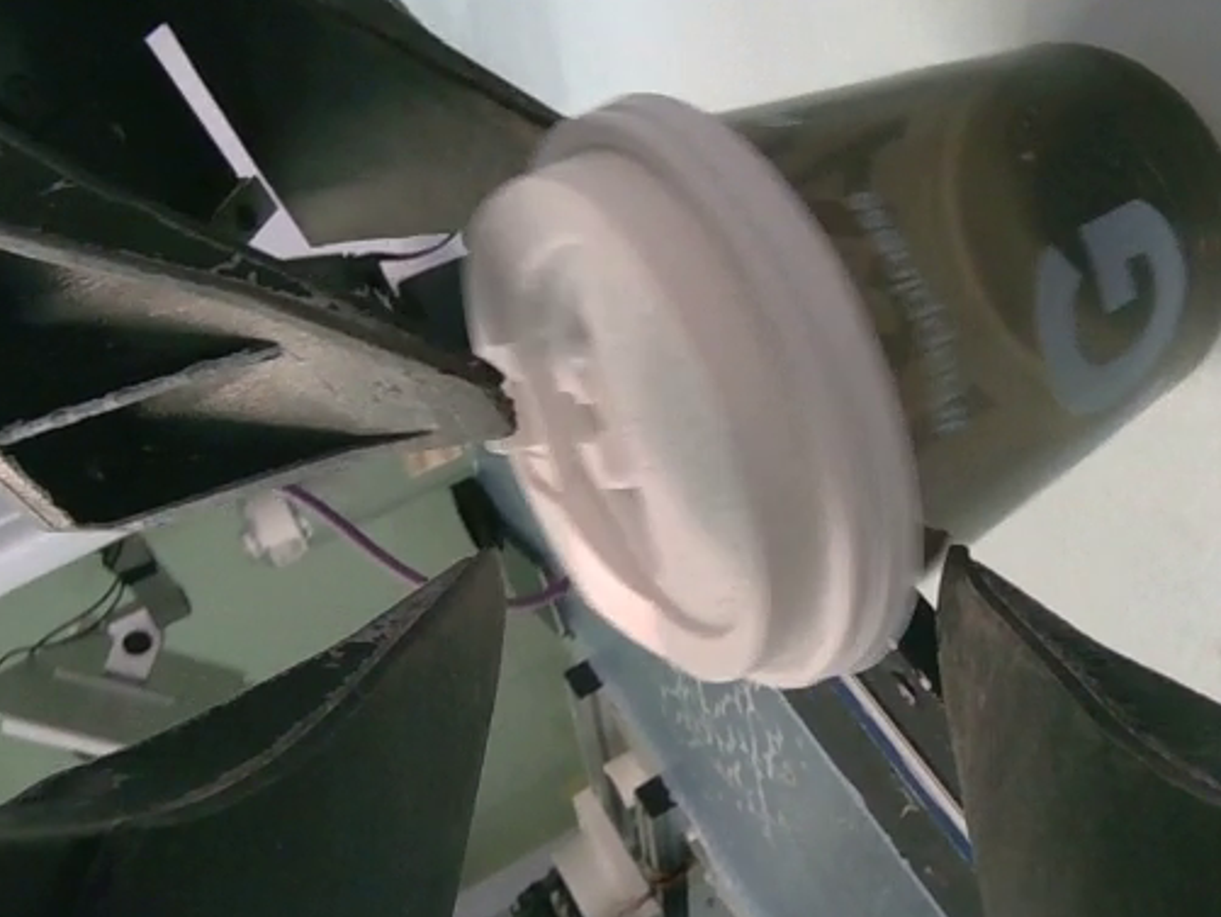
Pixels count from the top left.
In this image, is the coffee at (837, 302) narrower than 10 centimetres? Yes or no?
yes
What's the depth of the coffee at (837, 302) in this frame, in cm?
12.3 centimetres, roughly.
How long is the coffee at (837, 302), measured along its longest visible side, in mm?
I'd guess 112 millimetres.
